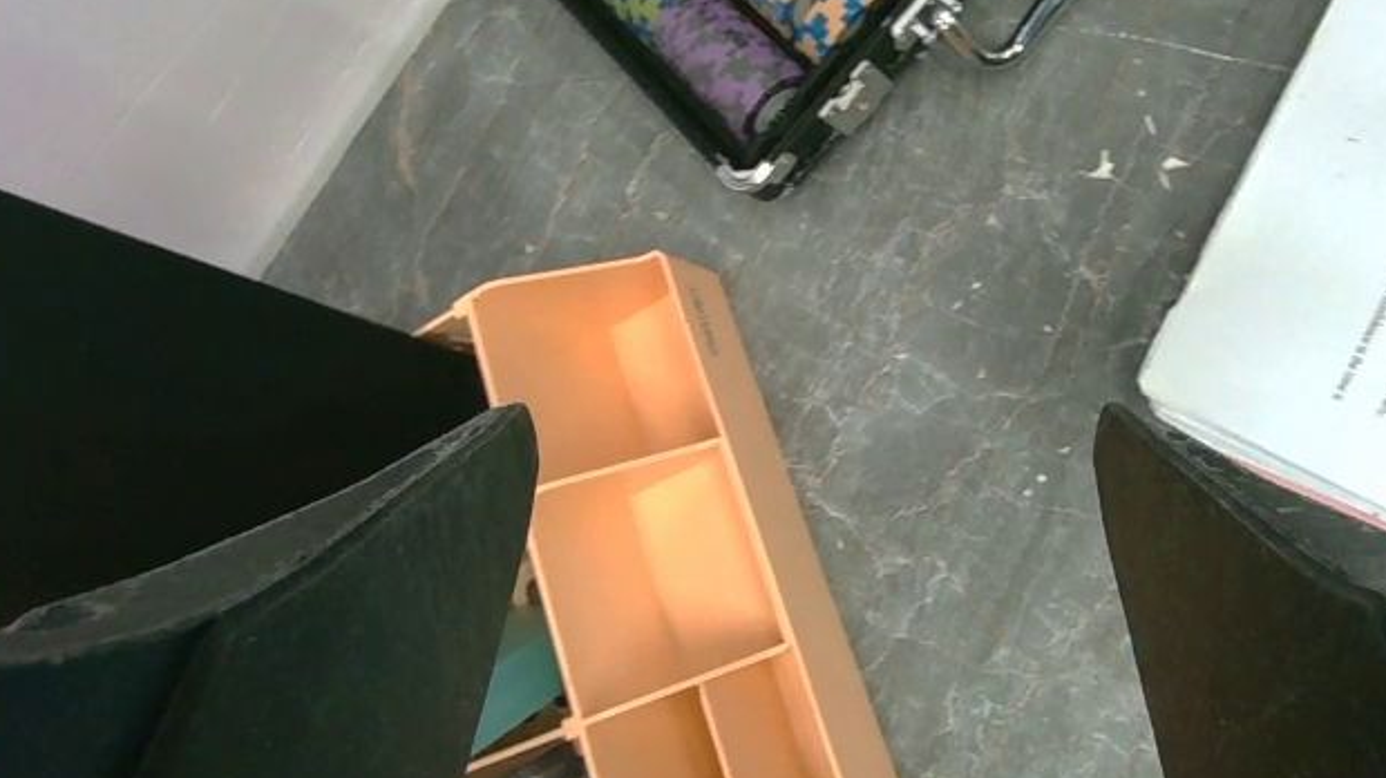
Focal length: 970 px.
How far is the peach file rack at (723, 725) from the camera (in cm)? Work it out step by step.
Real size ≈ 10.2 cm
Edges: (549, 616), (806, 525)
Size in pixels = √((806 − 549)² + (616 − 525)²) = 273 px
Depth = focal length × real size / size in pixels = 970 × 10.2 / 273 = 36.2 cm
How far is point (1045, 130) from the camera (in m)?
0.375
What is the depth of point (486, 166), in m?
0.501
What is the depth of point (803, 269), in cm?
41.1
